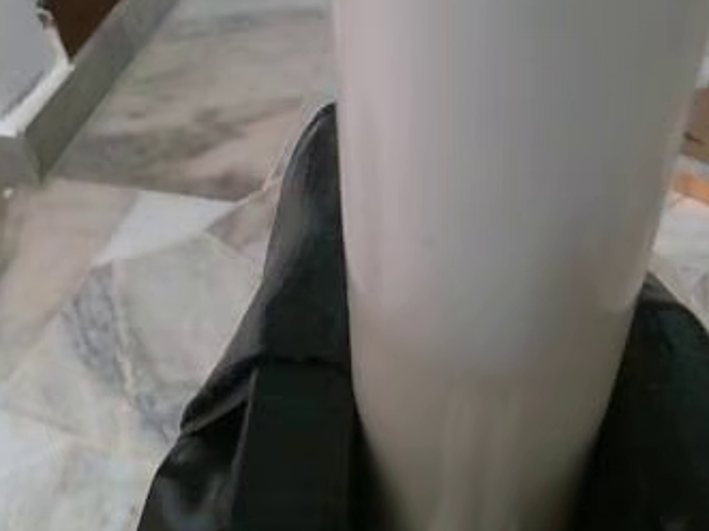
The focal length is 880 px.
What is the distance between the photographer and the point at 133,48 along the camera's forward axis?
4.363 ft

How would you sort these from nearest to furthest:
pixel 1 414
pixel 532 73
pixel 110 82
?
1. pixel 532 73
2. pixel 1 414
3. pixel 110 82

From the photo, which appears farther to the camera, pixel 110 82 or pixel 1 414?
pixel 110 82

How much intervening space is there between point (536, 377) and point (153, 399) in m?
0.92

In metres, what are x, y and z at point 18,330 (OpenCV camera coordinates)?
(-0.387, 0.076, 1.009)

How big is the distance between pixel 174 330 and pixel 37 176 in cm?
33.5

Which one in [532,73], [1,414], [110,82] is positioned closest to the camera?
[532,73]

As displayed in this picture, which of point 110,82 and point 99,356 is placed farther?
point 110,82

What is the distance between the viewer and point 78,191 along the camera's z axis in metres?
1.15

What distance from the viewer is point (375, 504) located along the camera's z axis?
0.07 meters

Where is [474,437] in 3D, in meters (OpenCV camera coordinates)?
(0.009, 0.013, 0.065)

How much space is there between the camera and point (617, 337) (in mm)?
63

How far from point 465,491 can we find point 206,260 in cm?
100.8

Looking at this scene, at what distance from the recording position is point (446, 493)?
2.78 inches

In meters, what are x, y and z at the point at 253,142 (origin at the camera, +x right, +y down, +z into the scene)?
(-0.139, -0.169, 1.195)

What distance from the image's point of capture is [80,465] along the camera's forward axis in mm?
899

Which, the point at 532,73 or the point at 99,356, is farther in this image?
the point at 99,356

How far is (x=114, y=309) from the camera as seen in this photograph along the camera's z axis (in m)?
1.02

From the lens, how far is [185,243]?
108.1 cm

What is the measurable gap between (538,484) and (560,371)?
0.01 metres

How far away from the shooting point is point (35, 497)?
0.88 metres

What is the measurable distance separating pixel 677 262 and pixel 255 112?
0.61m
